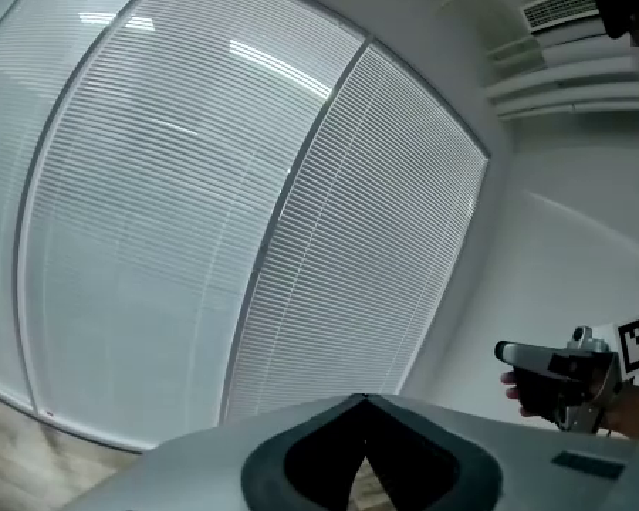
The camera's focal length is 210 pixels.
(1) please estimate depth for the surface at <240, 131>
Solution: Maybe 80.9 cm.
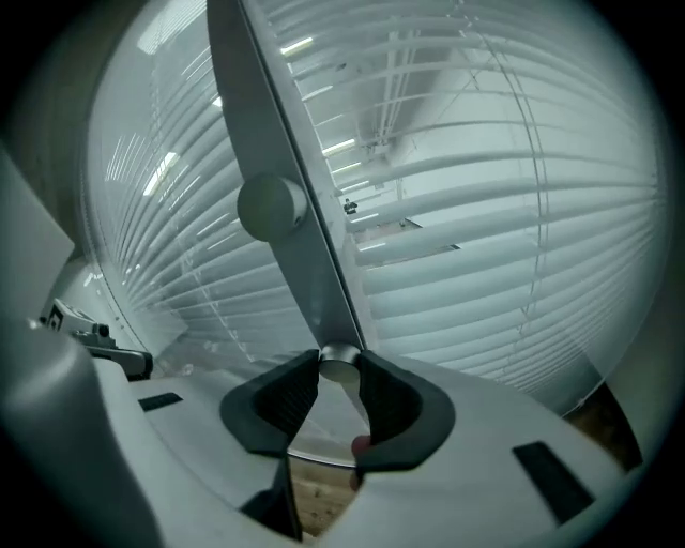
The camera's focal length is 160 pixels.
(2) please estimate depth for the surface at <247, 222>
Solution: Maybe 7.0 cm.
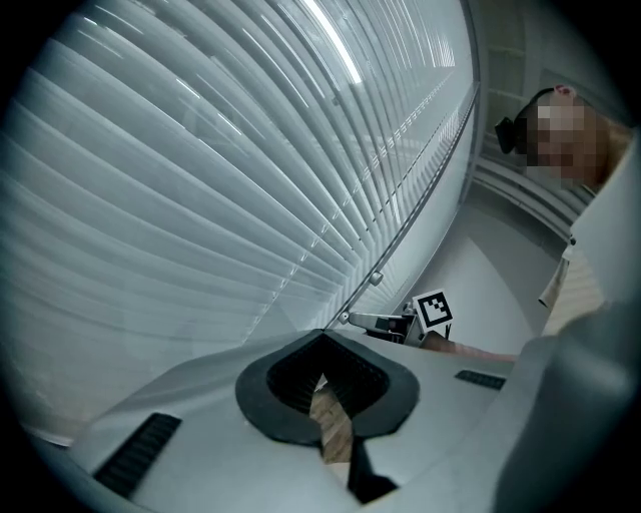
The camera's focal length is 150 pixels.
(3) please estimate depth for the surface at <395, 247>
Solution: Maybe 31.4 cm.
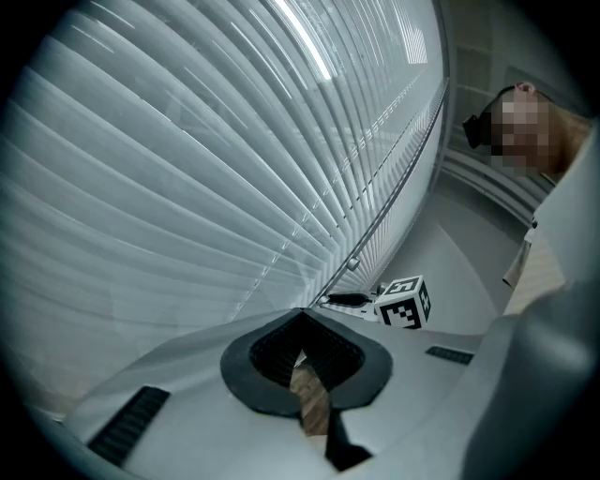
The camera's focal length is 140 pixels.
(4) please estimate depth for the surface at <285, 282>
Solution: Maybe 25.5 cm.
